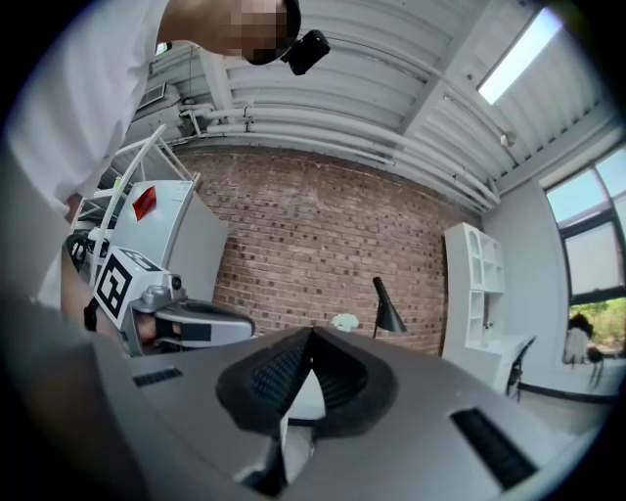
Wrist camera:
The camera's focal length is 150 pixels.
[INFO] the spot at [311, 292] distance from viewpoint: 108.4 cm
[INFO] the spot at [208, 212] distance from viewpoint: 74.5 cm
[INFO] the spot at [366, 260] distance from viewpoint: 119.6 cm
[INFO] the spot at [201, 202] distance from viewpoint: 65.4 cm
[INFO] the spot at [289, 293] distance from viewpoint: 106.3 cm
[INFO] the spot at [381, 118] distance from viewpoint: 121.7 cm
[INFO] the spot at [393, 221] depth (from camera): 133.1 cm
